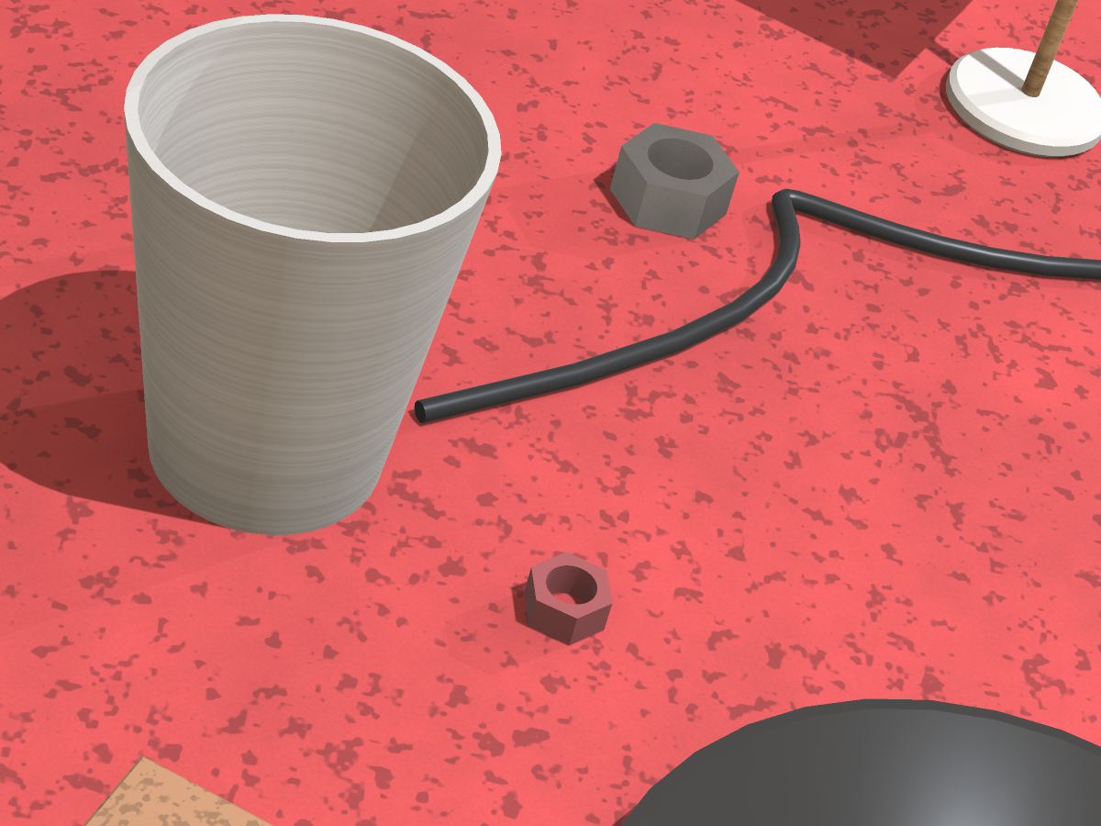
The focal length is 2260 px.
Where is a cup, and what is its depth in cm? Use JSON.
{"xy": [284, 311], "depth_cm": 50.2}
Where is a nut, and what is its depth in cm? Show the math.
Position in the image: (673, 181)
Endpoints: (615, 168), (732, 193)
Size in pixels = sqrt((732 - 615)^2 + (193 - 168)^2) = 120 px
True size ≈ 3.6 cm
Depth = focal length * true size / size in pixels = 2260 * 3.6 / 120 = 67.8 cm
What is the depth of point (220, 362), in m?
0.519
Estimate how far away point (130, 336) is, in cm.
60.8
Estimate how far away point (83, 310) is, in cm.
61.2
